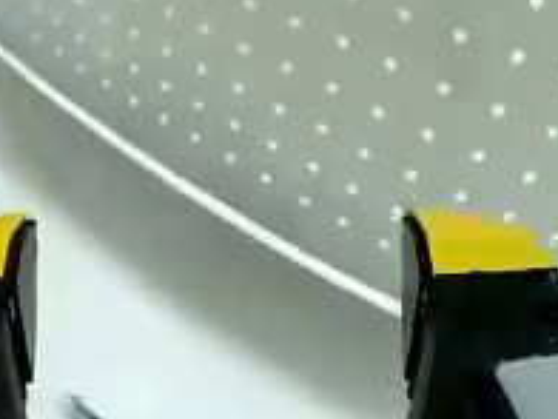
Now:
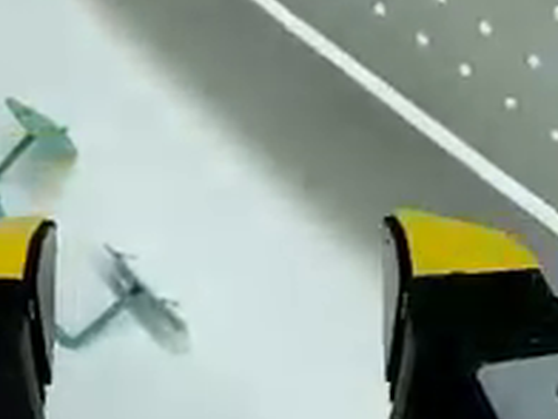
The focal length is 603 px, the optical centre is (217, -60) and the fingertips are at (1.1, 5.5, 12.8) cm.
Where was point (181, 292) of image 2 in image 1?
out of view
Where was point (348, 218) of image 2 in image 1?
[278, 358]
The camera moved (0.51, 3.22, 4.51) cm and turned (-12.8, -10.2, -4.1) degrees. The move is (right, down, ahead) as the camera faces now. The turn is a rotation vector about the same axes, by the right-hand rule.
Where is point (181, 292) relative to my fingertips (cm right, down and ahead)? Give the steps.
Same point in image 1: out of view, so can't triangulate
Depth ~ 20.6 cm
Right of the camera ~ -1.4 cm
Down from the camera ~ 13.7 cm
From the fingertips = (right, down, depth) - fingertips = (-1.4, 13.7, 20.6) - (1.1, 5.5, 12.8) = (-2.5, 8.2, 7.8) cm
Would closing now pinch that exact spot? no
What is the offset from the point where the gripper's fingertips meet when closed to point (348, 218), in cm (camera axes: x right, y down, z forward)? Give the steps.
Same point in image 1: (278, 358)
Lens distortion: too large to triangulate
Depth ~ 23.7 cm
Right of the camera ~ 5.7 cm
Down from the camera ~ 12.0 cm
From the fingertips = (right, down, depth) - fingertips = (5.7, 12.0, 23.7) - (1.1, 5.5, 12.8) = (4.6, 6.5, 10.9) cm
Would closing now pinch that exact spot? no
